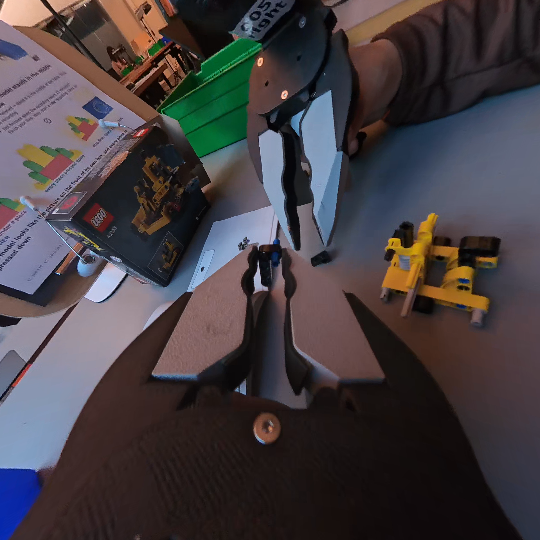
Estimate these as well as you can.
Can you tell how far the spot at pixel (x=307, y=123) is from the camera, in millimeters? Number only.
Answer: 161
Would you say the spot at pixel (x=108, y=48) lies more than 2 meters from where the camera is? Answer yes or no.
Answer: yes
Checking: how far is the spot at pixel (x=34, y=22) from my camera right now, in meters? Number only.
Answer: 4.033
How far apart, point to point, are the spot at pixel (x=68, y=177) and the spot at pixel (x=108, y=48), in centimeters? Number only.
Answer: 665.9
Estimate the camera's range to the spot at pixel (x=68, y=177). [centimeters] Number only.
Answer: 27.5
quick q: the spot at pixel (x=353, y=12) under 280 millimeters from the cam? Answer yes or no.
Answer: no
